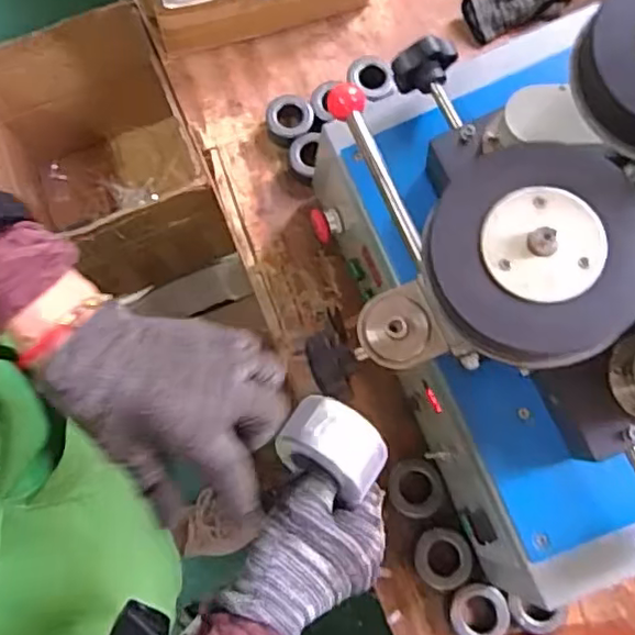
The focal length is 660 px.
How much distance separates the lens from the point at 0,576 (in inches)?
17.71

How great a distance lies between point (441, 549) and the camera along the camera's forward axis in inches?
28.99

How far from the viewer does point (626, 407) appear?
1.782ft

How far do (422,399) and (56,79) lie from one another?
28.96 inches

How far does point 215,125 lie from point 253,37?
134 mm

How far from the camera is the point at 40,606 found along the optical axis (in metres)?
0.48

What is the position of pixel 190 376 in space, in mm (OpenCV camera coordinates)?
(-66, 29, 342)

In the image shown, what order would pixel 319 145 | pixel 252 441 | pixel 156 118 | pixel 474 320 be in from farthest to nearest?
pixel 156 118 → pixel 319 145 → pixel 474 320 → pixel 252 441

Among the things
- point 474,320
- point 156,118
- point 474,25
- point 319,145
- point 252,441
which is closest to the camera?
point 252,441

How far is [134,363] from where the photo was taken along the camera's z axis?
0.34m

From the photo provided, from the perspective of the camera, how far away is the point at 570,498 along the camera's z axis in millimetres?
592

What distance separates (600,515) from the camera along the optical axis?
0.59 meters

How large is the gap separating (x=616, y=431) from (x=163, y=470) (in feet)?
1.20

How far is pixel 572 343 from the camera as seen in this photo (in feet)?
1.31

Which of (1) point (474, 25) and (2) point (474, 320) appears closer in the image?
(2) point (474, 320)

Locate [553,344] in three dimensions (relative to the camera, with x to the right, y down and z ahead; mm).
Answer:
(139, 14, 402)

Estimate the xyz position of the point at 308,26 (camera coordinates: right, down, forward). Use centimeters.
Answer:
(-1.4, -41.5, 90.0)

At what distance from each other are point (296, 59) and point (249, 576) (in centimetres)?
72.5

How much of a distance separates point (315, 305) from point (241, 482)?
470mm

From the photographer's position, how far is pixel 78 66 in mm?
969

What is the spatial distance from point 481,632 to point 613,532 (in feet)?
0.72

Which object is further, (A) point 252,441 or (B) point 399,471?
(B) point 399,471
